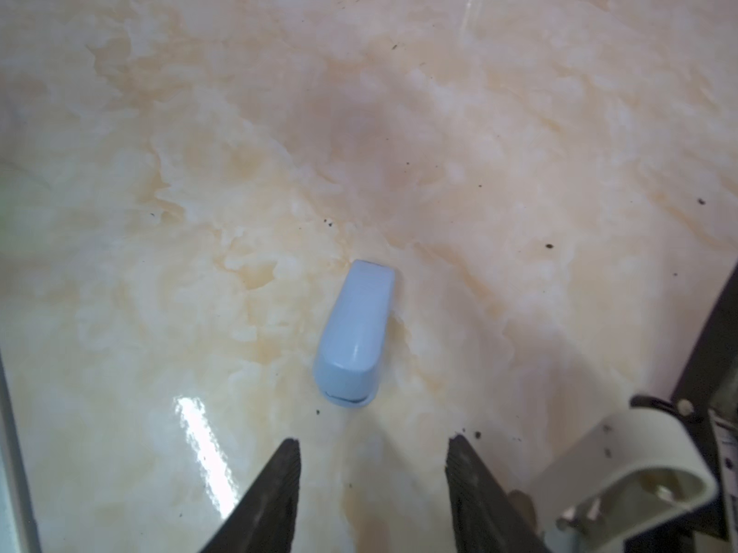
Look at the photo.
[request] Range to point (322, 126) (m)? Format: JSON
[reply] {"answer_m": 0.207}
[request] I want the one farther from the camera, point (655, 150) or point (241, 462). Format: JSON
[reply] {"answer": "point (655, 150)"}
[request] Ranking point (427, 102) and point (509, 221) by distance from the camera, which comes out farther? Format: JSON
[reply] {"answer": "point (427, 102)"}
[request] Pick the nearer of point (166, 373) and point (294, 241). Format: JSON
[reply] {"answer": "point (166, 373)"}
